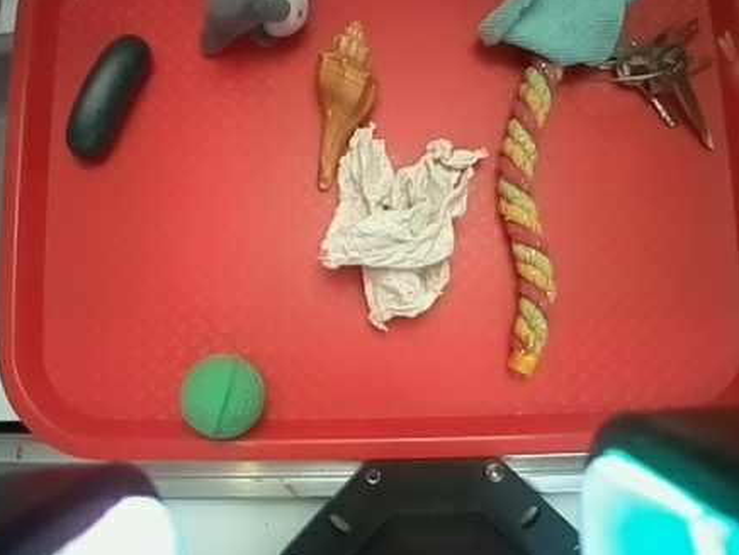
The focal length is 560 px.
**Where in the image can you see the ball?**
(223, 396)

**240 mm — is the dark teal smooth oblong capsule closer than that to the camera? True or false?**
false

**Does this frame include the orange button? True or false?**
false

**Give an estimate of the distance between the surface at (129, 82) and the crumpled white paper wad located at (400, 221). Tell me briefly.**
Just about 175 mm.

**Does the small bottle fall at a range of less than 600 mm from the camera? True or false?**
I can't tell, because I don't see any small bottle.

